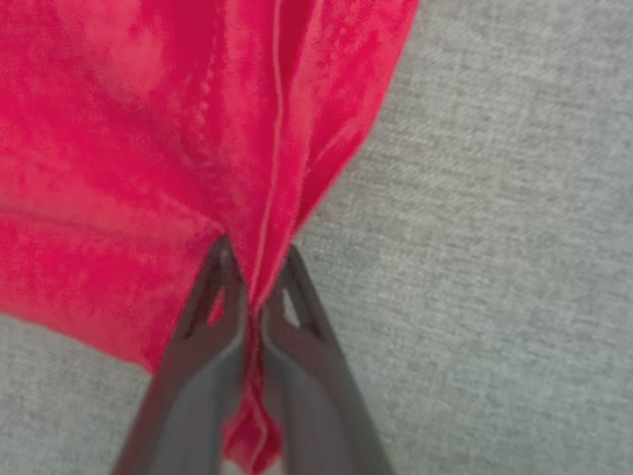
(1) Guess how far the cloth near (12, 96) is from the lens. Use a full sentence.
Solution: The cloth near (12, 96) has a depth from the camera of 0.107 metres.
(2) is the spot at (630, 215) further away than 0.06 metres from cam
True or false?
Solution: True.
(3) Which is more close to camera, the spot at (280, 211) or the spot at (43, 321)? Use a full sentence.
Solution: Checking the spot at (280, 211) against the spot at (43, 321), the one with less depth is the spot at (280, 211).
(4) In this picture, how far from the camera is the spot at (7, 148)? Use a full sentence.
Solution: The spot at (7, 148) is at a depth of 0.108 metres.
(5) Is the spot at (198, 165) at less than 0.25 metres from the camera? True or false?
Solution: True.
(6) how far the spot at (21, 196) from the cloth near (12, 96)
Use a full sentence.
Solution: The real-world distance between the spot at (21, 196) and the cloth near (12, 96) is approximately 0.021 metres.
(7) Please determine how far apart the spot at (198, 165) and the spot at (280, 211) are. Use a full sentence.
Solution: Measured in 3D, the distance from the spot at (198, 165) to the spot at (280, 211) is 0.019 metres.
